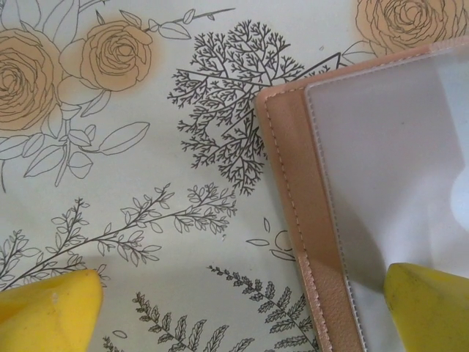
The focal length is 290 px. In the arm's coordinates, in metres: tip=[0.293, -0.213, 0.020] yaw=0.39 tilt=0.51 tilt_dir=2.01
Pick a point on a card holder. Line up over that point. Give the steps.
Card holder: at (308, 220)
Where the gripper would land: (242, 275)
Offset right in the picture ≈ 0.022 m
Offset up in the picture ≈ 0.019 m
Picture right, in the arm's axes = (cos(yaw), sin(yaw)) = (cos(0.39), sin(0.39)) = (0.925, 0.380)
Picture up, in the arm's axes = (-sin(yaw), cos(yaw)) = (-0.380, 0.925)
Move = offset right × picture right + offset up × picture up = 0.022 × (0.925, 0.380) + 0.019 × (-0.380, 0.925) = (0.013, 0.026) m
New position = tip + move = (0.293, -0.213) + (0.013, 0.026) = (0.306, -0.187) m
Length of the move = √(0.013² + 0.026²) = 0.029 m
Lined up before moving (within 0.02 m)? 0.029 ≥ 0.02, so no
